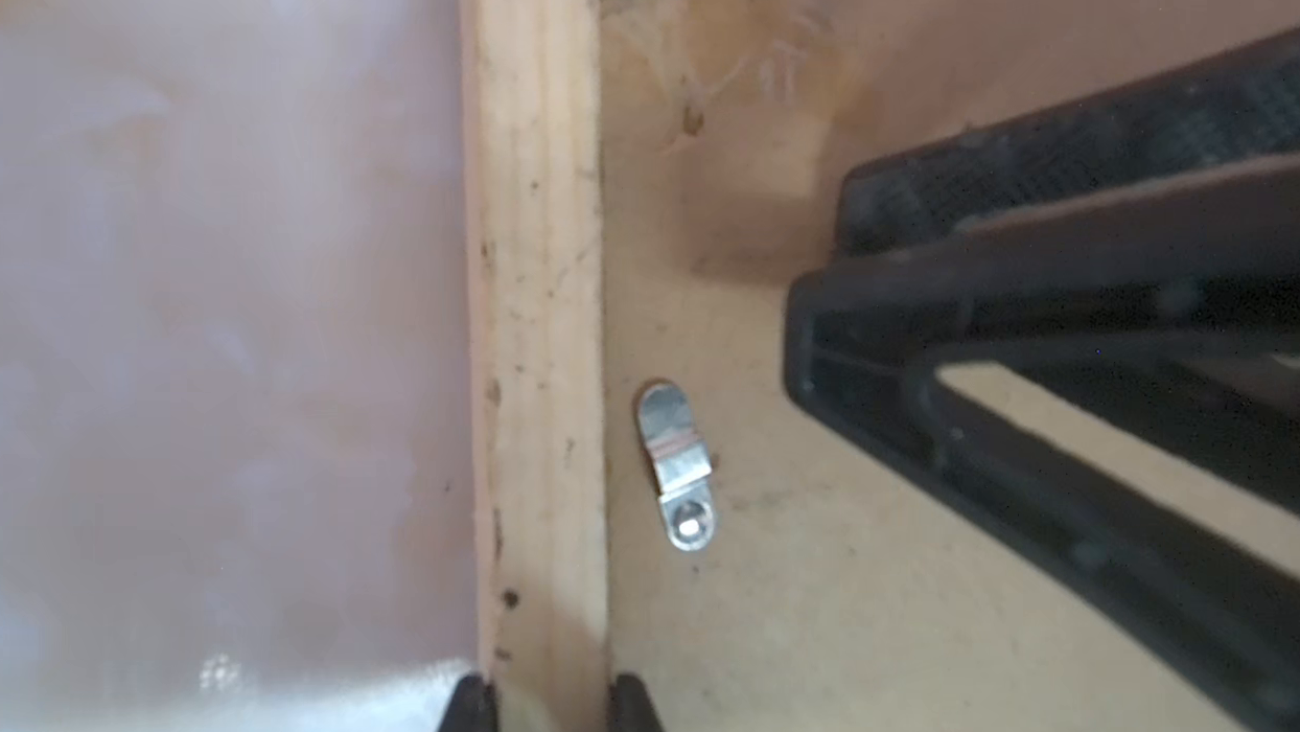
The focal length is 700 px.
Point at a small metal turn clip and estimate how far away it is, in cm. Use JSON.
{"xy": [677, 466], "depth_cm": 11.0}
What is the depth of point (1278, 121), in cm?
7.1
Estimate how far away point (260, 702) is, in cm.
11.3
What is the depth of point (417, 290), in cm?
10.9
